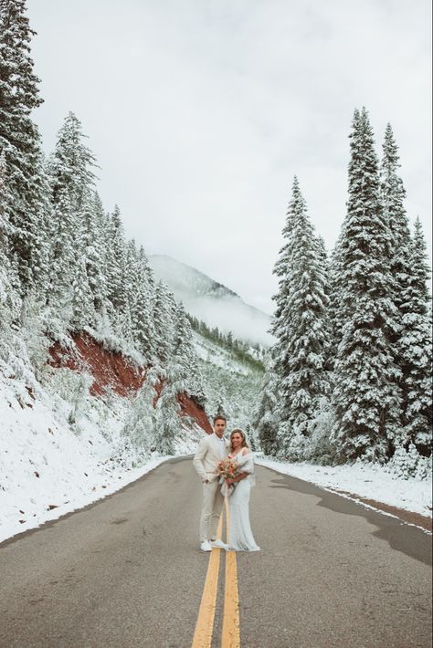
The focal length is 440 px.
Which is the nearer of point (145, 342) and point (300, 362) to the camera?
point (300, 362)

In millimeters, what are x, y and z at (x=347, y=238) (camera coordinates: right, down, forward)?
(6886, -4487, 23031)

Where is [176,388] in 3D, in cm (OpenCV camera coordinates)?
(-337, 547, 3722)

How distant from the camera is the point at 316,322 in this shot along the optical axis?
25906 mm

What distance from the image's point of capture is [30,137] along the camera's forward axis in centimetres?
1950

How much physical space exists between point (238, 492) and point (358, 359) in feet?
49.6

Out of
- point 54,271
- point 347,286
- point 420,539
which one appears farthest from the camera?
point 54,271

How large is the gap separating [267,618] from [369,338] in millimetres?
18037

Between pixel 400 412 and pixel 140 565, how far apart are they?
58.0 feet

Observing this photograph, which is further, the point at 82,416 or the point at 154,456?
the point at 154,456

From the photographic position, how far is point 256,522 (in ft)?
29.8

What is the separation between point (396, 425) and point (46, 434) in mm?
15240

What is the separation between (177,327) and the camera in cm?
5800

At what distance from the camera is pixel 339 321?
26016 millimetres

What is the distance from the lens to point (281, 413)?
91.3ft

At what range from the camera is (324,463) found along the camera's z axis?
75.2ft

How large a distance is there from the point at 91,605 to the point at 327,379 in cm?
2289

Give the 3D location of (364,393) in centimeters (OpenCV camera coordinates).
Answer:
(683, 322, 2017)

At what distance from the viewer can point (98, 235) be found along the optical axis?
4153 centimetres

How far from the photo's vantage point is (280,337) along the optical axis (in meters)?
28.7

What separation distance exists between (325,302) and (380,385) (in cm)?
874

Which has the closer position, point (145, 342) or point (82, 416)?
point (82, 416)

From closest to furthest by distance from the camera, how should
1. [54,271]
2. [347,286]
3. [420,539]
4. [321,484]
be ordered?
1. [420,539]
2. [321,484]
3. [347,286]
4. [54,271]
